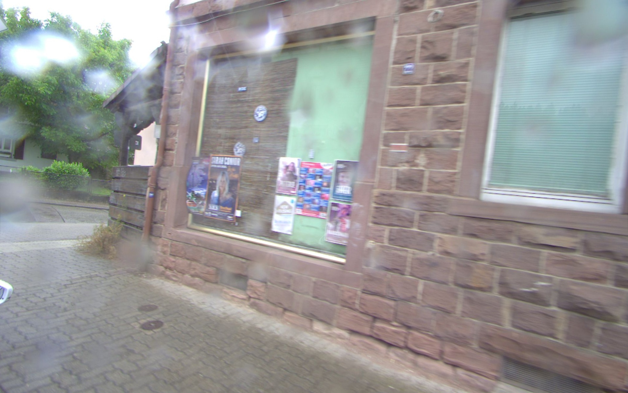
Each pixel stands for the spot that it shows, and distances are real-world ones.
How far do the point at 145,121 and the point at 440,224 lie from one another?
19.5 feet

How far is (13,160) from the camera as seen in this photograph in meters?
23.6

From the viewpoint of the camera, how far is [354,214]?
10.4ft

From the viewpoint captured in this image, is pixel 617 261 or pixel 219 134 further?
pixel 219 134

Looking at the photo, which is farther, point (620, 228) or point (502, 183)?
point (502, 183)

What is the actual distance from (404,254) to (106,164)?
30.2 metres

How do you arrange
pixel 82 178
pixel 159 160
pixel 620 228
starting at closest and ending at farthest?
1. pixel 620 228
2. pixel 159 160
3. pixel 82 178

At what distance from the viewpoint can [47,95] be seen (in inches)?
743

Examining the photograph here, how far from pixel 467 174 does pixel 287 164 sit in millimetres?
1994

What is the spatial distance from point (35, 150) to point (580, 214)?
32487mm

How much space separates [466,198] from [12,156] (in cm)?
3149

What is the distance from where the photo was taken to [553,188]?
2595 millimetres

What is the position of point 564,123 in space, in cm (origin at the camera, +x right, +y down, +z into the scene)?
(200, -63, 259)

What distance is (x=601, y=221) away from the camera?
224cm

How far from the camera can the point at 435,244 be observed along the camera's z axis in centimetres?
273

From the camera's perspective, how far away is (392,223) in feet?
9.72

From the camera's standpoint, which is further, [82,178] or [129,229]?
[82,178]

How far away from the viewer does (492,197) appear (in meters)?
2.79

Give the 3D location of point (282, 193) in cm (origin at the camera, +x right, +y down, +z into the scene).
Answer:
(-40, -14, 389)

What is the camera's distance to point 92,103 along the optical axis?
67.9ft

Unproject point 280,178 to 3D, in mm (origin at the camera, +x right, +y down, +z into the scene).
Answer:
(-421, -313, 3912)

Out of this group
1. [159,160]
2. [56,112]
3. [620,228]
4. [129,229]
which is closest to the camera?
[620,228]

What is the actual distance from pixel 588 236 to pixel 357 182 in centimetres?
185
